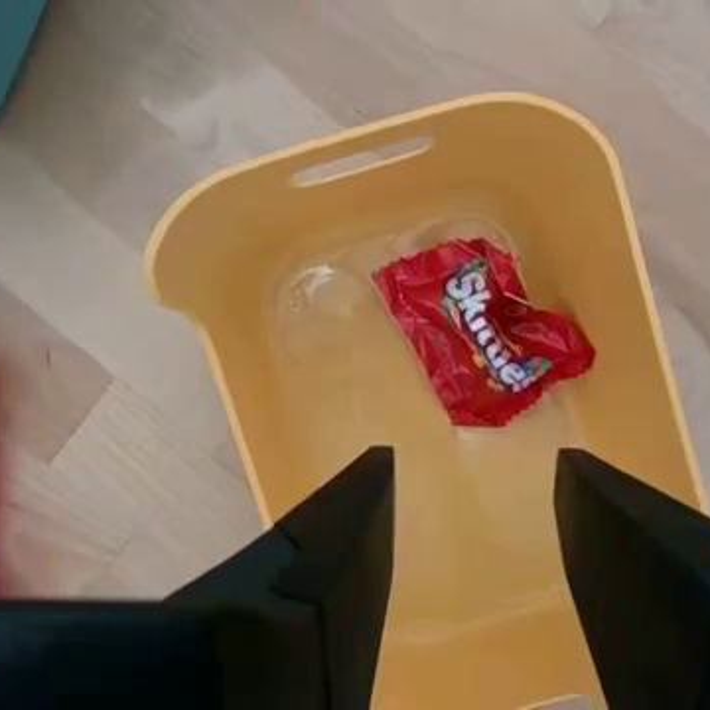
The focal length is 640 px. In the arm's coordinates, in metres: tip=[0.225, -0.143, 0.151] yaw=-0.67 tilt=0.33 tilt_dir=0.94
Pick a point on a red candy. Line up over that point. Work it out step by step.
Red candy: at (501, 348)
Spot straight below the gripper: (452, 394)
Gap right in the picture: about 0.018 m
Gap up in the picture: about 0.019 m
Picture right, in the arm's axes = (cos(yaw), sin(yaw)) = (cos(-0.67), sin(-0.67)) = (0.784, -0.621)
Picture up, in the arm's axes = (-sin(yaw), cos(yaw)) = (0.621, 0.784)
Move = gap right * picture right + gap up * picture up = 0.018 * (0.784, -0.621) + 0.019 * (0.621, 0.784) = (0.026, 0.004) m
Goal = tip + move = (0.225, -0.143) + (0.026, 0.004) = (0.251, -0.139) m
Length of the move = sqrt(0.026^2 + 0.004^2) = 0.026 m
Lined up before moving (within 0.02 m)? 0.026 >= 0.02, so no
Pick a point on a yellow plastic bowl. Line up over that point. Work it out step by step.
Yellow plastic bowl: at (509, 166)
Spot straight below the gripper: (452, 394)
Gap right in the picture: about 0.018 m
Gap up in the picture: about 0.082 m
Picture right, in the arm's axes = (cos(yaw), sin(yaw)) = (cos(-0.67), sin(-0.67)) = (0.784, -0.621)
Picture up, in the arm's axes = (-sin(yaw), cos(yaw)) = (0.621, 0.784)
Move = gap right * picture right + gap up * picture up = 0.018 * (0.784, -0.621) + 0.082 * (0.621, 0.784) = (0.065, 0.053) m
Goal = tip + move = (0.225, -0.143) + (0.065, 0.053) = (0.290, -0.090) m
Length of the move = sqrt(0.065^2 + 0.053^2) = 0.084 m
Lined up before moving (within 0.02 m)? 0.084 >= 0.02, so no
